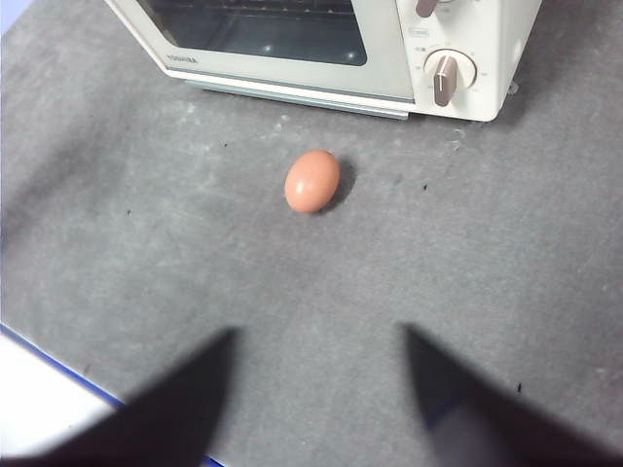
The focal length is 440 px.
1. Estimate the camera's range to the toaster oven seen at (394, 58). Report lengths in centimeters. Format: JSON
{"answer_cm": 32.8}
2. Estimate the camera's range to the egg seen at (312, 179). Report lengths in centimeters. Format: JSON
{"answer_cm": 36.2}
3. Which way, and how far, should the hand shift sideways to be centered on the toaster oven seen at (394, 58)? Report lengths in centimeters. Format: JSON Positive means left.
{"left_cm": -5.6}
